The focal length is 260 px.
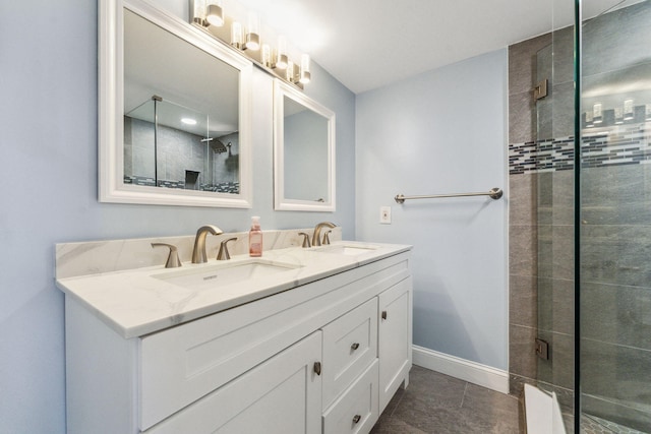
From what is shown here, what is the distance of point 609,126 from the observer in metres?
1.18

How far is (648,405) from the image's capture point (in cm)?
114

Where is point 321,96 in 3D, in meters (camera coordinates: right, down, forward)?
(-0.02, -0.83, 1.79)

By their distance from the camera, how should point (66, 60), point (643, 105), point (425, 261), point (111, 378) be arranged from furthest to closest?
point (425, 261)
point (643, 105)
point (66, 60)
point (111, 378)

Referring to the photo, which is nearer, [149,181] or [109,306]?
[109,306]

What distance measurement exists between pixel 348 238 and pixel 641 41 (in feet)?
5.86

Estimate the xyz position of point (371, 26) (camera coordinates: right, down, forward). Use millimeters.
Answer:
(249, -1025, 1403)

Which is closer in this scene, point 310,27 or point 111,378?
point 111,378

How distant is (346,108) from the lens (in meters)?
2.04

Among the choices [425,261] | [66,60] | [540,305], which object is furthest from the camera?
[425,261]

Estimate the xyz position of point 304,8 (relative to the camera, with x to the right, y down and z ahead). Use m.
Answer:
(-0.10, -1.03, 1.28)

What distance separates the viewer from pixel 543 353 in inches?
55.8

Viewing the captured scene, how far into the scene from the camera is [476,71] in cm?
165

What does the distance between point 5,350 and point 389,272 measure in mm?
1287

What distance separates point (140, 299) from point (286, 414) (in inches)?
18.6

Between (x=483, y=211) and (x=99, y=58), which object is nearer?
(x=99, y=58)

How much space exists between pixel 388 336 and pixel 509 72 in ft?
5.44

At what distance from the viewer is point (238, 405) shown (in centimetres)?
57

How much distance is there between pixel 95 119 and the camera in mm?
802

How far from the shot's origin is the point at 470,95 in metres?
1.67

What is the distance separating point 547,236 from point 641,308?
44 centimetres

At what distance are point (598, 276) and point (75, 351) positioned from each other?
1.98 meters

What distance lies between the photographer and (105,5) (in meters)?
0.81
